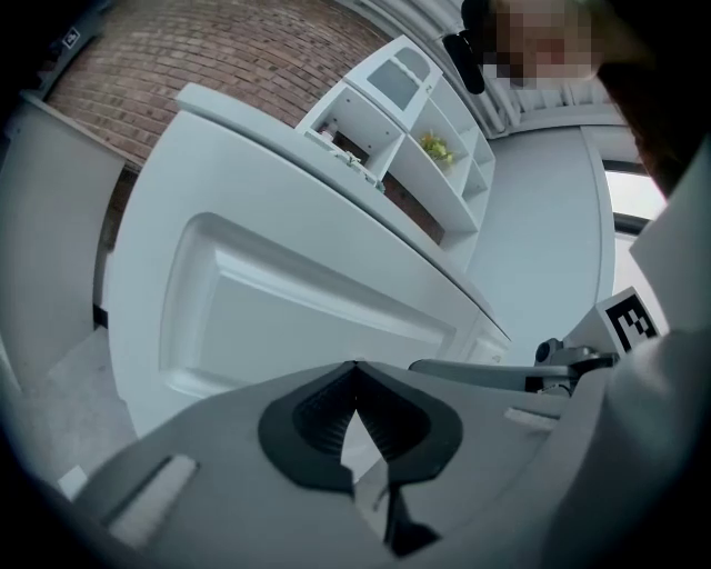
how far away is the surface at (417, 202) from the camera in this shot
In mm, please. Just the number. 976
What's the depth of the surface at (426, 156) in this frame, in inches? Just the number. 22.0
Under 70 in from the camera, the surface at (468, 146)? Yes.
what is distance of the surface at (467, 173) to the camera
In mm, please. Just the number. 702
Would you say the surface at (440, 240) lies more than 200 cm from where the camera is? No.
